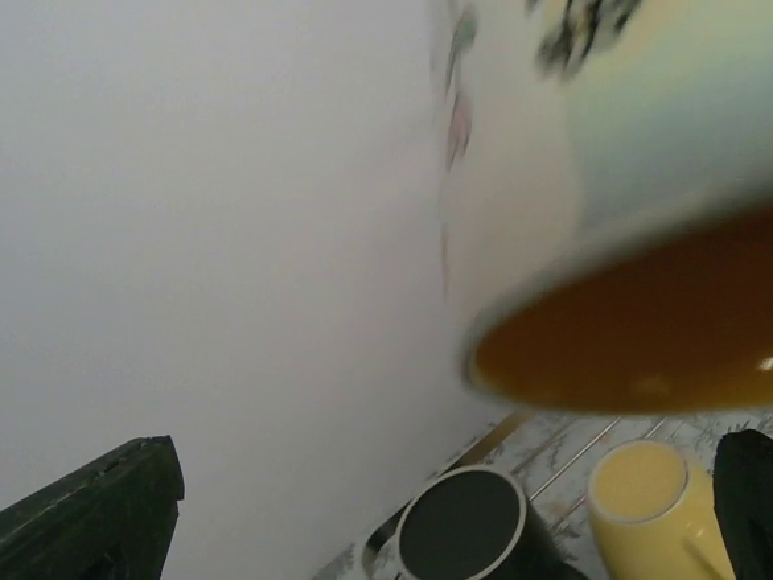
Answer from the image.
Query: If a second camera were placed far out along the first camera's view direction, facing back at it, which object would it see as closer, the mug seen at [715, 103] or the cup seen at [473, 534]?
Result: the cup
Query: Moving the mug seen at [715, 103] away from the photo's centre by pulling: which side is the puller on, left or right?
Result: right
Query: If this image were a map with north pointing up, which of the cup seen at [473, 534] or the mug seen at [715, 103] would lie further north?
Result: the mug
